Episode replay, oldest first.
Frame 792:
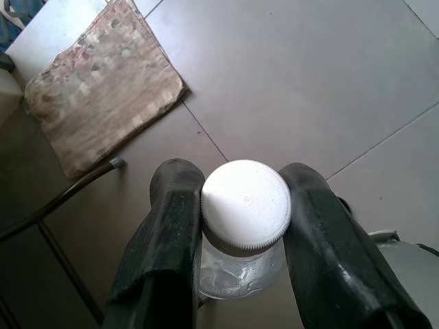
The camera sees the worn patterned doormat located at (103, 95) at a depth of 726 mm.
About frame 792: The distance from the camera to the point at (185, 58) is 676 mm.
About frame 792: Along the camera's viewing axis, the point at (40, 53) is 766 mm out.
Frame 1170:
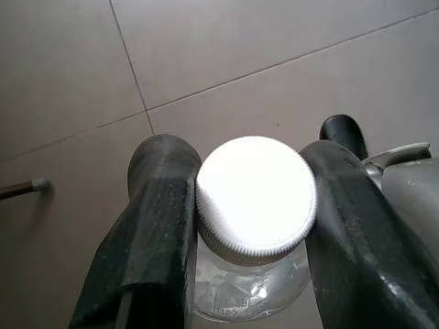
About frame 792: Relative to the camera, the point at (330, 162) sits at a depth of 633 mm.
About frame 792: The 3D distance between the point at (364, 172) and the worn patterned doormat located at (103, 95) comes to 666 mm.
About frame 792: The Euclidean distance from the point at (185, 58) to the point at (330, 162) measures 420 mm.
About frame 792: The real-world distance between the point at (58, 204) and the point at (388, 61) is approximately 814 mm.
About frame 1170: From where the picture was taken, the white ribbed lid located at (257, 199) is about 80 mm away.
